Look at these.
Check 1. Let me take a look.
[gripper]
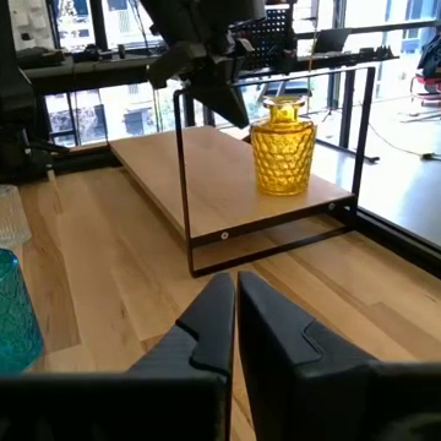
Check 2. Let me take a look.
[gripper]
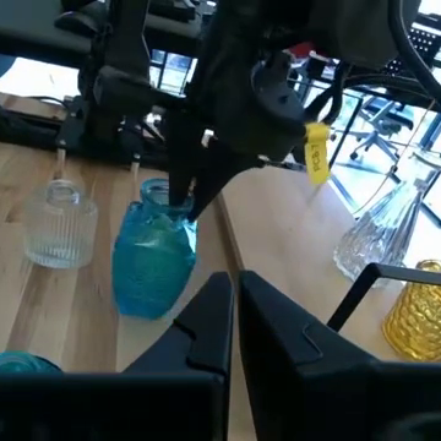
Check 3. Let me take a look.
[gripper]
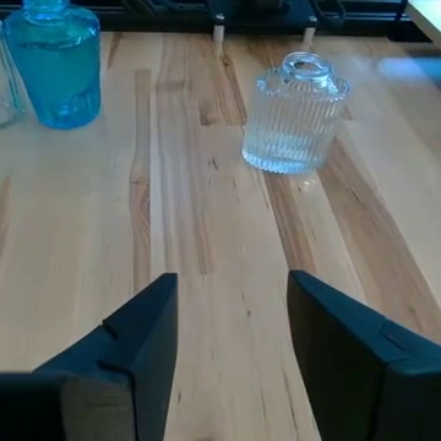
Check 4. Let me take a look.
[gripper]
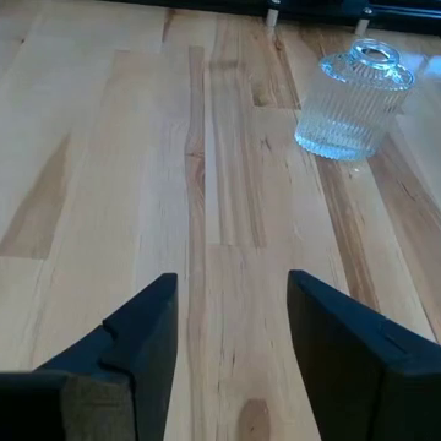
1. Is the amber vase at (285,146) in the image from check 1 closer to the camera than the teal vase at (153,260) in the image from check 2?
No.
